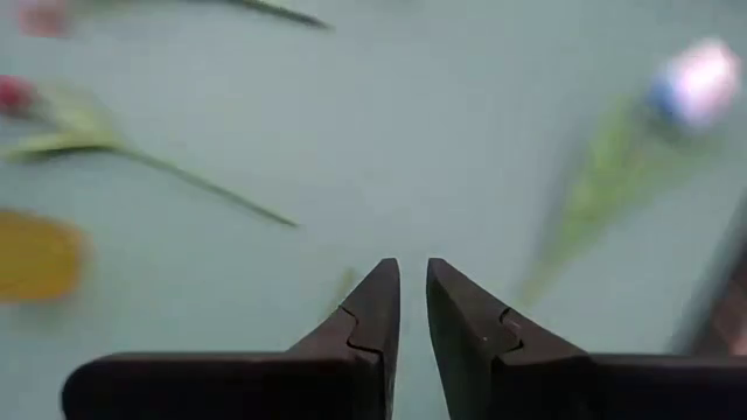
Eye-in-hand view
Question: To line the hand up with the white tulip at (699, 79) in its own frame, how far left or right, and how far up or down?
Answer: You'd move 186mm to the right and 51mm up.

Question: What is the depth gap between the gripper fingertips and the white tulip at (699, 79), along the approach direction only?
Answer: About 147mm along the axis.

